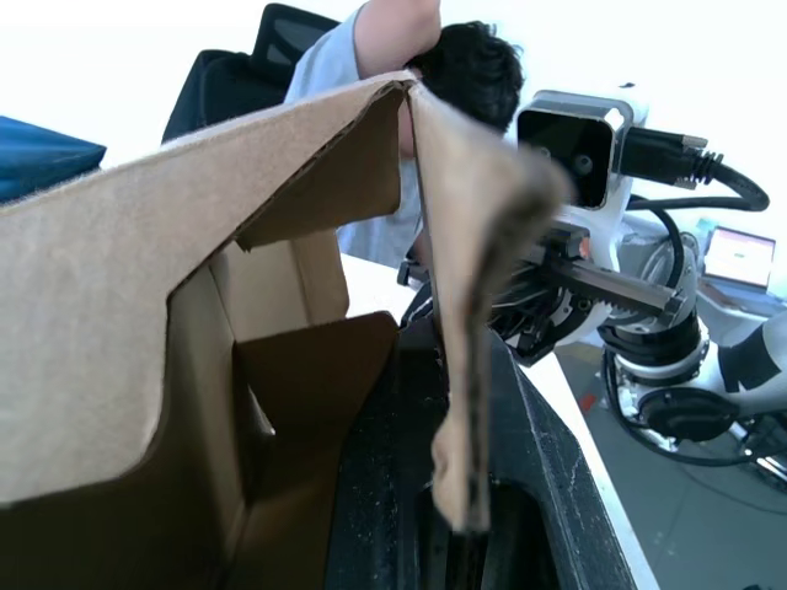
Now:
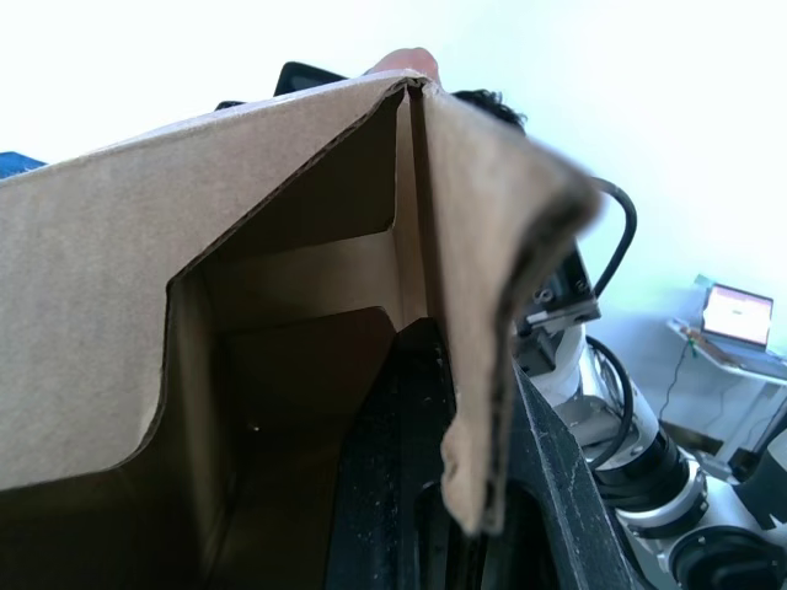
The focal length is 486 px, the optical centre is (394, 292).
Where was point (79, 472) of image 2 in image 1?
on the gripper
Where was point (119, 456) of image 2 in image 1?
on the gripper
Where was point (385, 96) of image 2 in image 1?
on the gripper
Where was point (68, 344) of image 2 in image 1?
moved
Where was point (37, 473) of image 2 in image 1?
on the gripper
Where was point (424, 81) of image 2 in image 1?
on the gripper
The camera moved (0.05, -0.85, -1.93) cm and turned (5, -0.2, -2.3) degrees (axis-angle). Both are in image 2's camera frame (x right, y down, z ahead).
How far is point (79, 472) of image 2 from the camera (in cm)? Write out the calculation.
In image 1: it moves with the camera, so can't triangulate
Depth ≈ 5.7 cm
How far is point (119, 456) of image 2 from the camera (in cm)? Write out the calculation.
In image 1: it moves with the camera, so can't triangulate
Depth ≈ 5.7 cm
